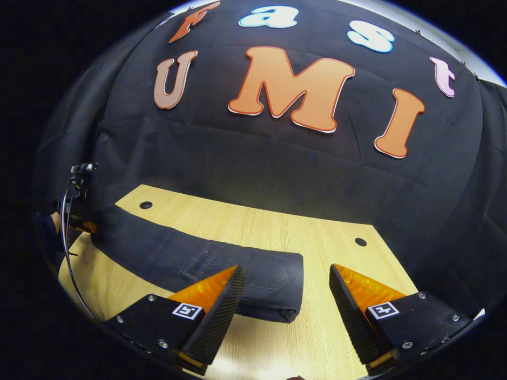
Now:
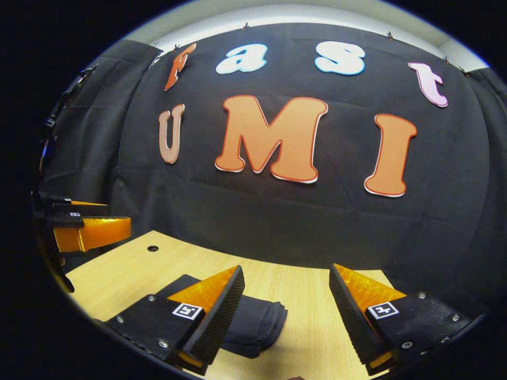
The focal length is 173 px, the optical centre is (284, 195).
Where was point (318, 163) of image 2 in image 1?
[338, 117]
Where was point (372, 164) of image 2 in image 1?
[384, 127]
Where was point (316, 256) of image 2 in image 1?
[318, 205]
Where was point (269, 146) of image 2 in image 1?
[293, 94]
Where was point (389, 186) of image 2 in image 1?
[394, 148]
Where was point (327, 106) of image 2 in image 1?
[354, 70]
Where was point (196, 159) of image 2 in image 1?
[203, 103]
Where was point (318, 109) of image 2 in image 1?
[346, 71]
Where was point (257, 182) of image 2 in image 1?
[273, 127]
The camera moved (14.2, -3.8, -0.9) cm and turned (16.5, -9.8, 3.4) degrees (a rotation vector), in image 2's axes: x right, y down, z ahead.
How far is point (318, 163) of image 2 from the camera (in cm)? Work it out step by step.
Same point in image 1: (338, 117)
Lens distortion: too large to triangulate
Depth by eye ≈ 53.6 cm
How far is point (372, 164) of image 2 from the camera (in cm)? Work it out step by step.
Same point in image 1: (384, 127)
Lens distortion: too large to triangulate
Depth by eye ≈ 51.4 cm
